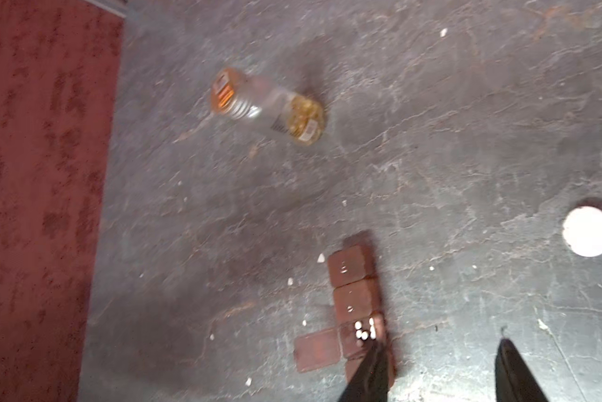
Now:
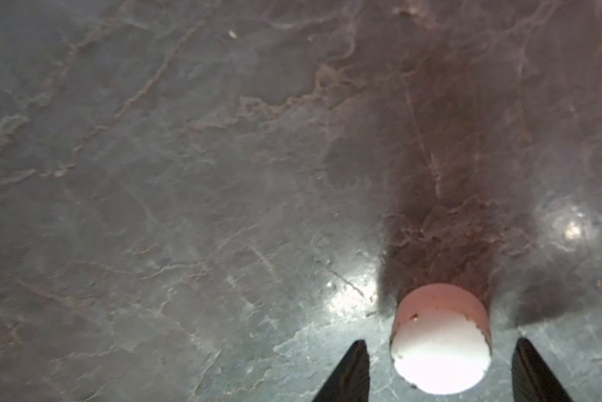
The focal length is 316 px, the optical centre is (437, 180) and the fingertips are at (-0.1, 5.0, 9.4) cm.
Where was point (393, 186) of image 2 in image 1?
[582, 159]
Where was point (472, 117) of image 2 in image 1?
out of view
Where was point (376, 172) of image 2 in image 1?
[577, 152]
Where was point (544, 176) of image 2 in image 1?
out of view
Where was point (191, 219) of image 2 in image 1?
[494, 156]
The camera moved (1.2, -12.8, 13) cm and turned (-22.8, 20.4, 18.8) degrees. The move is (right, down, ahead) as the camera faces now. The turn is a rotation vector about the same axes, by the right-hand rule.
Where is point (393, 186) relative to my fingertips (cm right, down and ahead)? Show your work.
In image 1: (582, 159)
Lens distortion: small
Corrected for the turn = (582, 159) rotated by (22.8, -20.4, -18.8) degrees = (435, 0)
Parallax in y = 0 - 186 = -186 px
Pixels from centre = 0 - 180 = -180 px
Depth = (focal length * move down - pixels from centre * move ahead) / parallax = (316 * (-12.8) - (-180) * 13) / (-186) = (-4044.8 - (-2340)) / (-186) = -1704.8 / (-186) = 9.2 cm
Right of the camera = (x - centre x) * depth / focal length = (393 - 437) * 9.2 / 316 = -1.3 cm
Down from the camera = (y - centre y) * depth / focal length = (186 - 180) * 9.2 / 316 = 0.2 cm
From the fingertips = (right, down, depth) - fingertips = (-1.3, 0.2, 9.2) - (-0.1, 5.0, 9.4) = (-1.2, -4.8, -0.2) cm
Is that point where the fingertips would close? no
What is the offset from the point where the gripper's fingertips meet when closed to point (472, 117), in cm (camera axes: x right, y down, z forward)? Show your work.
In image 1: out of view, so can't triangulate
Estimated depth ≈ 8.5 cm
Right of the camera = (x - centre x) * depth / focal length = (472 - 437) * 8.5 / 316 = 0.9 cm
Down from the camera = (y - centre y) * depth / focal length = (117 - 180) * 8.5 / 316 = -1.7 cm
From the fingertips = (right, down, depth) - fingertips = (0.9, -1.7, 8.5) - (-0.1, 5.0, 9.4) = (1.0, -6.7, -0.9) cm
Is that point where the fingertips would close? no
